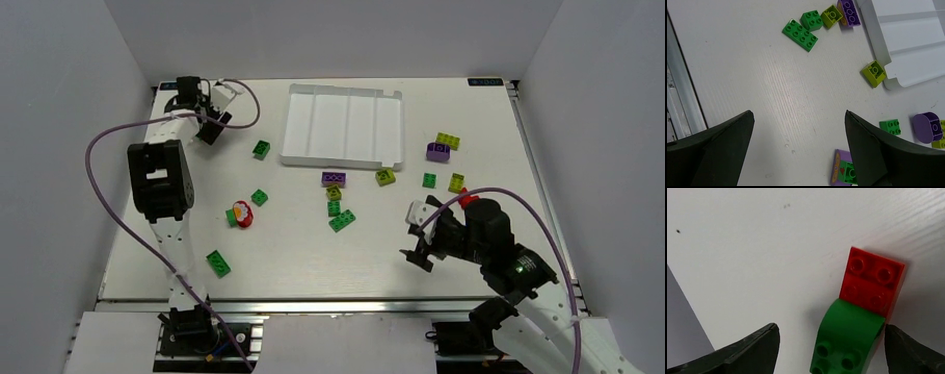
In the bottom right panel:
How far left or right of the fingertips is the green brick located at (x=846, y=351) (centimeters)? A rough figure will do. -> Right 1 cm.
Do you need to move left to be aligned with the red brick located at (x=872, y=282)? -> No.
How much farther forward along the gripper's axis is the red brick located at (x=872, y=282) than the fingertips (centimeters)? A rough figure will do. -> 1 cm.
